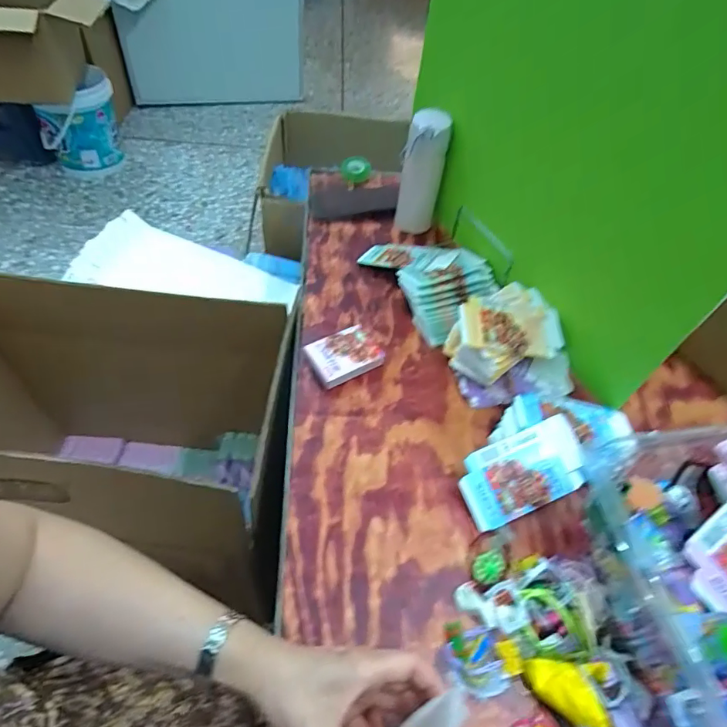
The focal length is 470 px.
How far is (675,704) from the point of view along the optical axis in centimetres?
37.8

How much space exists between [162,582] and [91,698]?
0.143 metres

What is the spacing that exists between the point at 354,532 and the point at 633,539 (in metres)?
0.271

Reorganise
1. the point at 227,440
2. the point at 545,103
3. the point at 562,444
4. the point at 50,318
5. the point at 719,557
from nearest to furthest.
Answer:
the point at 719,557 → the point at 562,444 → the point at 50,318 → the point at 545,103 → the point at 227,440

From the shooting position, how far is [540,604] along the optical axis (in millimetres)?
455

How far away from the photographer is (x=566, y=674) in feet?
1.384

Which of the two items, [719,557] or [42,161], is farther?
[42,161]

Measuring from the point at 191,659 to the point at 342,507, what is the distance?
8.82 inches

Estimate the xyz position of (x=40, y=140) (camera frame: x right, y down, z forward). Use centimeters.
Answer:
(-130.9, -90.3, 189.9)

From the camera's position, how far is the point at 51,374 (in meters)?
0.862

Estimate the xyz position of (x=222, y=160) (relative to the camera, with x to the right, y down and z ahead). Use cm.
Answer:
(-61.8, -89.2, 205.6)

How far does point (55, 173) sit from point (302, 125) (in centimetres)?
130.3

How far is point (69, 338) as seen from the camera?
798 mm

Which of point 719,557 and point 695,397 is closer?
point 719,557

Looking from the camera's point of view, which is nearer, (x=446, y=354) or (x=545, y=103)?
(x=446, y=354)

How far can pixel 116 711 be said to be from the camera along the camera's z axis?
1.297 ft

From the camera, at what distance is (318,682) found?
1.055 ft

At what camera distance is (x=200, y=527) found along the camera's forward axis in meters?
0.622

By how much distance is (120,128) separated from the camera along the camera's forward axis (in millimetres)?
2099

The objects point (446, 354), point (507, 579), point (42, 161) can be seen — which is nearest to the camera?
point (507, 579)

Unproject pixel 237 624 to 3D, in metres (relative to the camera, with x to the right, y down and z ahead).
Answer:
(-0.095, 0.196, 0.352)

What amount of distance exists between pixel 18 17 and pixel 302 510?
5.645 feet

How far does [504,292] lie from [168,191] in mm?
1746
